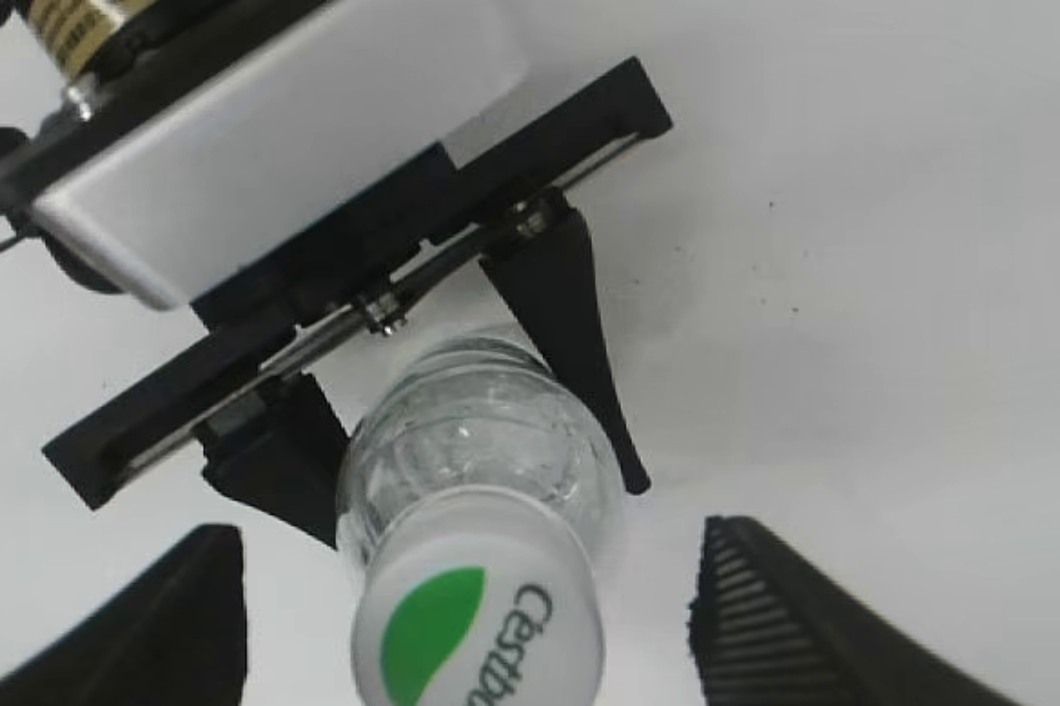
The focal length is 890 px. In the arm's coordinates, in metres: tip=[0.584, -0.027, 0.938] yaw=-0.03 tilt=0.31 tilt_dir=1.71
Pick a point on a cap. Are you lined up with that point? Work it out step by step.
Cap: pixel (478, 654)
Going straight down, the gripper lands at: (475, 589)
Gap right in the picture ≈ 0.000 m
Gap up in the picture ≈ -0.003 m
Picture right, in the arm's axes = (cos(yaw), sin(yaw)) = (cos(-0.03), sin(-0.03)) = (1.000, -0.030)
Picture up, in the arm's axes = (-sin(yaw), cos(yaw)) = (0.030, 1.000)
Move = gap right × picture right + gap up × picture up = 0.000 × (1.000, -0.030) + (-0.003) × (0.030, 1.000) = (0.000, -0.003) m
Target = tip + move = (0.584, -0.027) + (0.000, -0.003) = (0.584, -0.030) m
Length of the move = √(0.000² + (-0.003)²) = 0.003 m
Lined up (within 0.02 m)? 0.003 < 0.02, so yes
